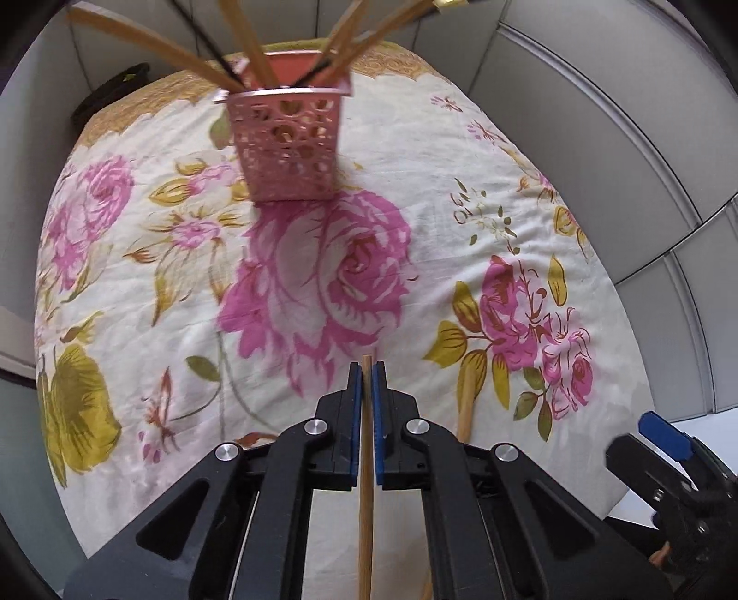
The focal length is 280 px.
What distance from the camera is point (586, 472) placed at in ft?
0.492

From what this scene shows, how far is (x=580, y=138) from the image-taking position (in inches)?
17.80

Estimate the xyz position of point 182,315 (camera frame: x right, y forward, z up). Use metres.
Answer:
(-0.126, 0.162, -0.009)

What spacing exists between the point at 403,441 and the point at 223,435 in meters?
0.123

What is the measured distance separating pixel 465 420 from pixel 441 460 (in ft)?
0.363

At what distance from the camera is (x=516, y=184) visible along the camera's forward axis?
250mm

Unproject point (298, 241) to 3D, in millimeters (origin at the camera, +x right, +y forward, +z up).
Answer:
(-50, 194, 43)

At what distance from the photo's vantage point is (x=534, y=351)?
186 millimetres

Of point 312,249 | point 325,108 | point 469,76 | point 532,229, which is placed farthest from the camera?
point 469,76

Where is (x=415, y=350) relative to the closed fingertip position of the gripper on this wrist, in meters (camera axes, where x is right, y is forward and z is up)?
(0.029, 0.045, 0.005)

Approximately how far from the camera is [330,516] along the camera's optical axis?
0.131m

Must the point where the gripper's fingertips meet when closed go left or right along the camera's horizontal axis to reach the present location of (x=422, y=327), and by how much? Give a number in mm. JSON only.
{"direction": "right", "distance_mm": 35}

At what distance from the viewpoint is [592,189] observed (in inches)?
19.12

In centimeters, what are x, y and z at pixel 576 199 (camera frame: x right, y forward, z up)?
(52.4, 54.4, 25.9)

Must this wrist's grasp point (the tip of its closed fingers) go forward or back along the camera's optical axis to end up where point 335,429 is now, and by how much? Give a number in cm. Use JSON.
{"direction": "back", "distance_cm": 5.2}

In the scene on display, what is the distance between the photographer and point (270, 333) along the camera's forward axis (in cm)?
16.7

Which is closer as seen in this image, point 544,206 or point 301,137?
point 301,137

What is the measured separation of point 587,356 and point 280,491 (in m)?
0.249

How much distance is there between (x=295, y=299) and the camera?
178mm

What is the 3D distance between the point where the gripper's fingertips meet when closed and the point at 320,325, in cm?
5.7

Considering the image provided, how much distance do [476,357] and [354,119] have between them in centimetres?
25.6

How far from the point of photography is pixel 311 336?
17.1 cm

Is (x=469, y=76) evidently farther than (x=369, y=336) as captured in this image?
Yes

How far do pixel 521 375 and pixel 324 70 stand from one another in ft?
0.793

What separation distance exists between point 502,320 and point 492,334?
0.050 ft

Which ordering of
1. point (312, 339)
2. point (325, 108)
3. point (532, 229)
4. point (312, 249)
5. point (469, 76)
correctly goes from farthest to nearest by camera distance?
1. point (469, 76)
2. point (532, 229)
3. point (312, 249)
4. point (312, 339)
5. point (325, 108)

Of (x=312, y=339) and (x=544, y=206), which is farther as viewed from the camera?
(x=544, y=206)
